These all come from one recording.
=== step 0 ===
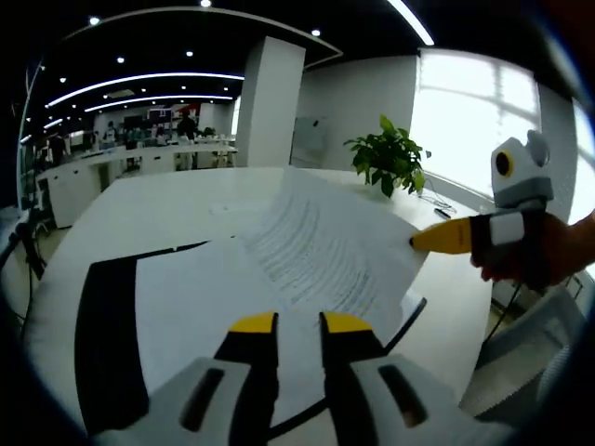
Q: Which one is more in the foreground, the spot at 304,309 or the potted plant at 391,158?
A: The spot at 304,309
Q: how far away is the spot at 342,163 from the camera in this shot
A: 297.3 cm
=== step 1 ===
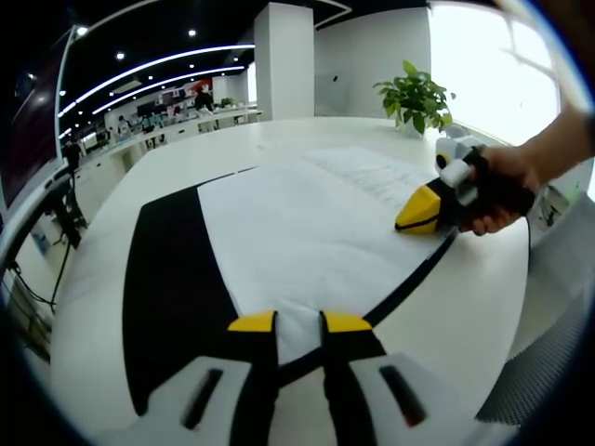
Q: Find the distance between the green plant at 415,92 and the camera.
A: 61.0 cm
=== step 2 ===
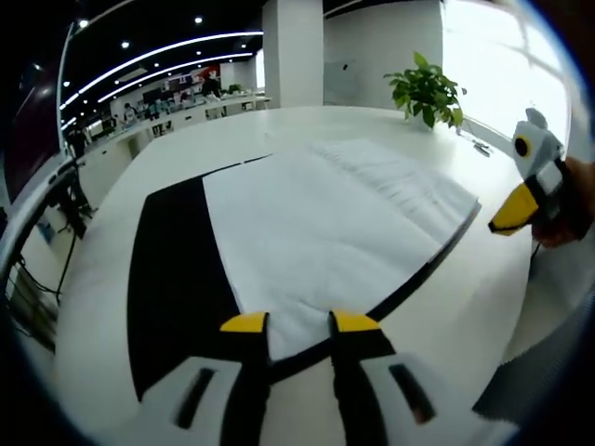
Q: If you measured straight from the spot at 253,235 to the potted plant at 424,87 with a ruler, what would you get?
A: 92.2 cm
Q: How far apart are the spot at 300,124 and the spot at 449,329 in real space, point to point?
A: 62.2 cm
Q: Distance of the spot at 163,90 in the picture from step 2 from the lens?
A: 327.1 cm
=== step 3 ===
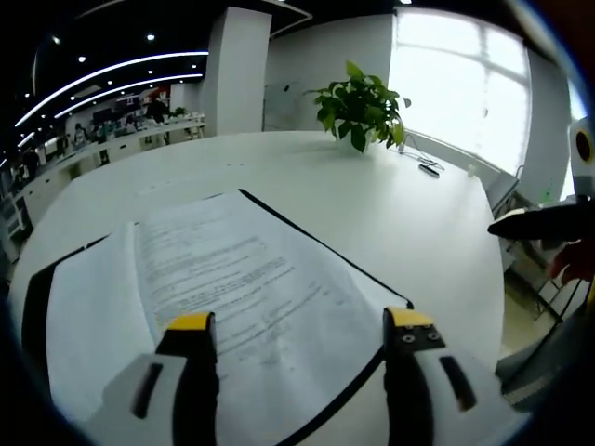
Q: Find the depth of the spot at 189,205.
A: 26.1 cm
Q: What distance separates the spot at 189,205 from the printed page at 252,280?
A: 17.6 cm
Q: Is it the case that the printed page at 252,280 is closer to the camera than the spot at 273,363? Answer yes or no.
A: No
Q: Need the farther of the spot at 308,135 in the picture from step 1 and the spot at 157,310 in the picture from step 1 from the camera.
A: The spot at 308,135 in the picture from step 1
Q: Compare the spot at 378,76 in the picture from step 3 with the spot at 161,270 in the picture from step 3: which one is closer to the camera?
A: The spot at 161,270 in the picture from step 3
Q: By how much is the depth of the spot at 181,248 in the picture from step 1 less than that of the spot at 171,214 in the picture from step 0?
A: 23.2 cm
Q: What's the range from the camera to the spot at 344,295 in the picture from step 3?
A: 15.3 cm
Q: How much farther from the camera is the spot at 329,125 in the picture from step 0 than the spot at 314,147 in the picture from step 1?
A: 260.8 cm
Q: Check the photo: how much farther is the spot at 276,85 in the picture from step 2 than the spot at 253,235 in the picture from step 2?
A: 210.7 cm
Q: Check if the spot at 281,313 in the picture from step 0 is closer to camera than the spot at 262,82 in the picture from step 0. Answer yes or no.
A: Yes
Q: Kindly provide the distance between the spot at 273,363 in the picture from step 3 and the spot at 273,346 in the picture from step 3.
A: 1.4 cm
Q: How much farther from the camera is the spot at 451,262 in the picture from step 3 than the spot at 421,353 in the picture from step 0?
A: 4.8 cm
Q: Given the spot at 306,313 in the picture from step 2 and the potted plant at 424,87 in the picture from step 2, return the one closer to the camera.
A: The spot at 306,313 in the picture from step 2
